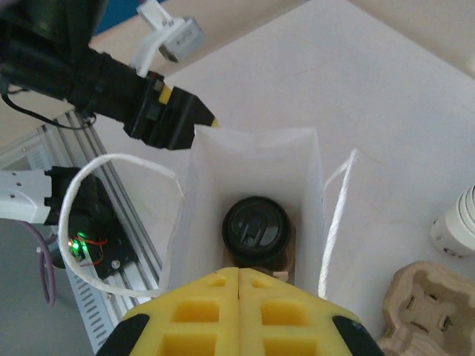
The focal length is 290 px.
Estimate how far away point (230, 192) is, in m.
0.39
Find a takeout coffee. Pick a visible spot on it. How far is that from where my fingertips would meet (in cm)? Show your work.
Where the fingertips would meet: at (240, 282), depth ≈ 9.4 cm
Takeout coffee: at (255, 229), depth ≈ 37.3 cm
Forward = object depth − fingertip depth = 37.3 − 9.4 = 27.9 cm
Right of the fingertips ≈ 2.4 cm
Down from the fingertips ≈ 3.2 cm
Total distance = √(forward² + right² + down²) = √(27.9² + 2.4² + 3.2²) = 28.2 cm
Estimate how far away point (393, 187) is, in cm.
50.2
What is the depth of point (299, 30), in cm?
71.7
